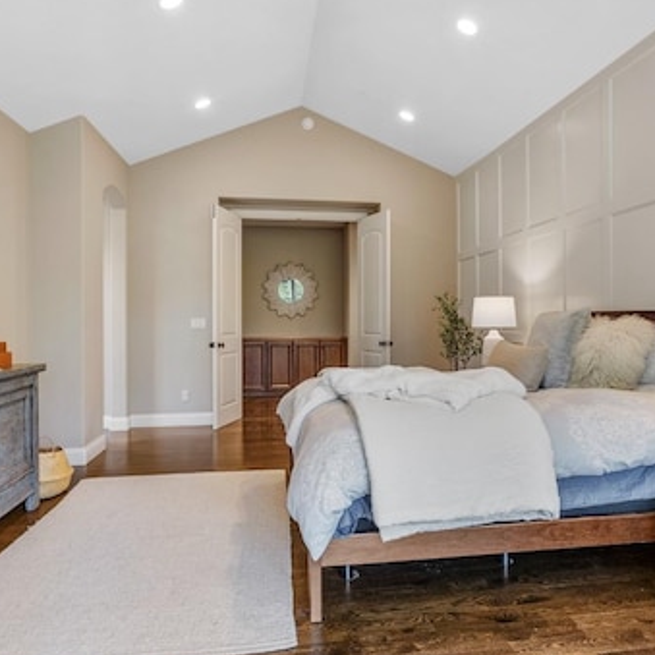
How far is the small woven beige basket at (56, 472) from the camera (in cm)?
375.6
